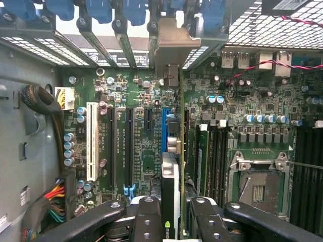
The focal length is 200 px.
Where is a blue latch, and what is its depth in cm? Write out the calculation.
Location: (97, 10)
Edges: (87, 11), (111, 11)
Apparent span = 111 − 87 = 24 px
Real span ≈ 1.2 cm
Distance from the camera = focal length × real span / apparent span = 200 × 1.2 / 24 = 10.0 cm
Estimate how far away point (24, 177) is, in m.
0.17
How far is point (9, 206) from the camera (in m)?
0.15
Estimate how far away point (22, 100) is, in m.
0.16
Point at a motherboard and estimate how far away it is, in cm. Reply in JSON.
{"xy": [136, 146], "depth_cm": 22.9}
